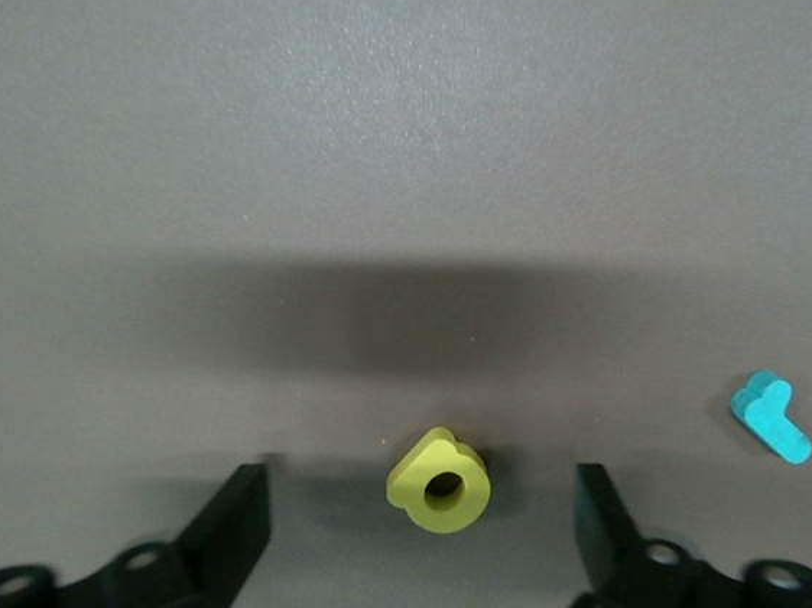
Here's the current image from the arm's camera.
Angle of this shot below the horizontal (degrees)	78
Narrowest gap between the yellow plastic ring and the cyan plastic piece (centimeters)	7.3
